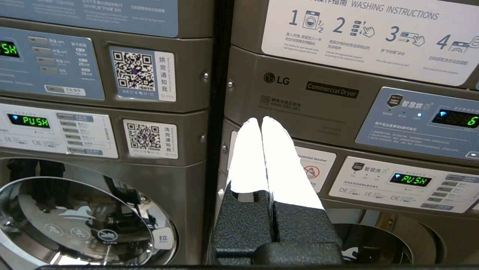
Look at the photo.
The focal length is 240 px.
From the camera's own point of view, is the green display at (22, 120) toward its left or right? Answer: Left
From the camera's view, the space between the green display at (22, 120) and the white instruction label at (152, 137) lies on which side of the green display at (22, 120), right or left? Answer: Right
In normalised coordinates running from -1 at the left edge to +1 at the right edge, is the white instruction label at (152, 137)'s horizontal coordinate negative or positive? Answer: Negative
